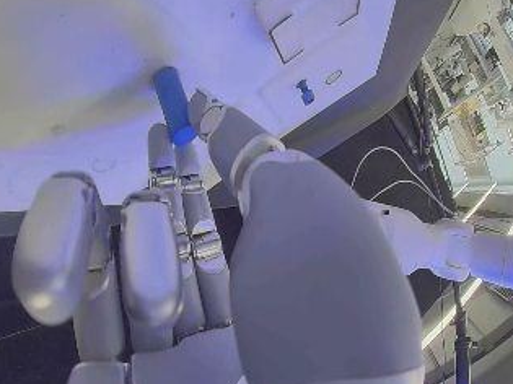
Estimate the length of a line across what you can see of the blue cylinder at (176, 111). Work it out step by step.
Physical span ≈ 4.6 cm
Edge pixels: (163, 67), (186, 143)
Span in the image = √((186 − 163)² + (143 − 67)²) = 79 px
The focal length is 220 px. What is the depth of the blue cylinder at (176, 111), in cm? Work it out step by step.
Distance from the camera = focal length × physical span / span in the image = 220 × 4.6 / 79 = 12.8 cm
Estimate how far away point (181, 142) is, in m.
0.128
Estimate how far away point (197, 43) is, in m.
0.130
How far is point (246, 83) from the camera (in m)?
0.192
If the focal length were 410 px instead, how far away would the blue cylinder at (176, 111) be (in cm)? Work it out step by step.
Distance from the camera = focal length × physical span / span in the image = 410 × 4.6 / 79 = 23.9 cm
